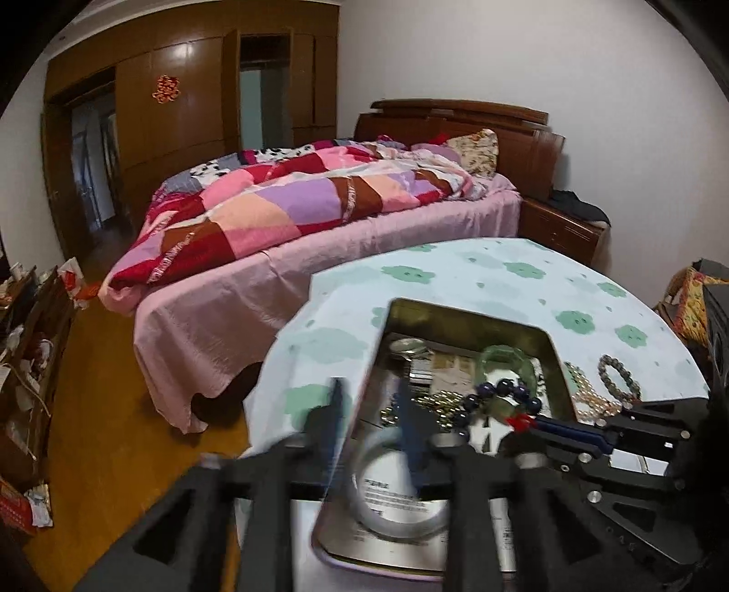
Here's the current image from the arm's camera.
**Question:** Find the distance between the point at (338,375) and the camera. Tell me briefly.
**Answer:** About 8.8 inches.

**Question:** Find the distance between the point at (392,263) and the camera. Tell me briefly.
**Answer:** About 14.7 inches.

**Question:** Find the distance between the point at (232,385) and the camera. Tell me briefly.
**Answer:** About 36.0 inches.

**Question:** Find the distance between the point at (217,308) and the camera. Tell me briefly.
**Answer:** About 26.1 inches.

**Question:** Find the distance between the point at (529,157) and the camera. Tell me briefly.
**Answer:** About 53.7 inches.

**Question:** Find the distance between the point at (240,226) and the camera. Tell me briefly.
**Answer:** About 27.7 inches.

